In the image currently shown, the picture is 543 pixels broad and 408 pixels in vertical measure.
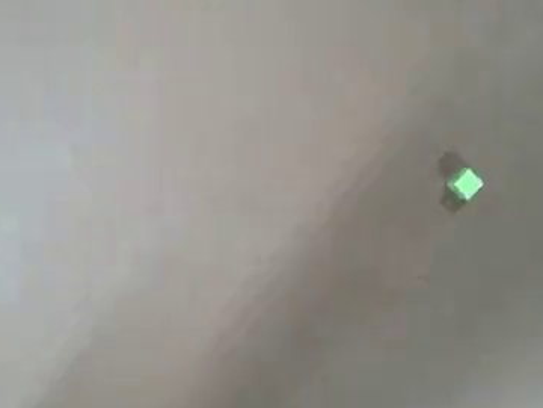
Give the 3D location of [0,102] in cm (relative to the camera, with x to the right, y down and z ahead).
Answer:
(-24.0, -9.0, 52.0)

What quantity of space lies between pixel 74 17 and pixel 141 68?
71mm

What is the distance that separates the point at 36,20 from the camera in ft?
1.704

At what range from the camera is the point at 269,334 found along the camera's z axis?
0.552 m

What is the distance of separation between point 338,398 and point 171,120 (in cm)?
30.8

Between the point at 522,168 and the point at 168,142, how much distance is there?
334 mm

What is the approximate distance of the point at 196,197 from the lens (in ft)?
1.768

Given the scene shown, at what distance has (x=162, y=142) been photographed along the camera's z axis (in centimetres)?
53.4

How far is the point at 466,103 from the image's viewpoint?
554mm

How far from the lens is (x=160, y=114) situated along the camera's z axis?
1.746ft

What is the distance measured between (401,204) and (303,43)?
173 mm

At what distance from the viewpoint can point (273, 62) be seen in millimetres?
537

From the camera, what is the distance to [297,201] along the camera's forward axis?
0.547m

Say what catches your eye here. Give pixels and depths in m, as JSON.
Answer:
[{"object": "green cube", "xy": [463, 188], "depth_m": 0.537}]

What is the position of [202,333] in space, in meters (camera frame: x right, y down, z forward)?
(-0.065, 0.122, 0.547)
